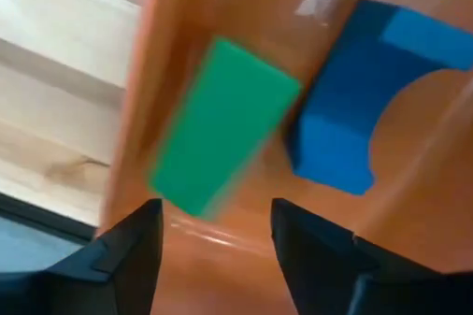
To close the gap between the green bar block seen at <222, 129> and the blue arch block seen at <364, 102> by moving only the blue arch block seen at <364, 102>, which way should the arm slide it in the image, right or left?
Left

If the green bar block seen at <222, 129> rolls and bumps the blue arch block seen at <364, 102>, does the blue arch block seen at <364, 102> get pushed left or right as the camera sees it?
Right

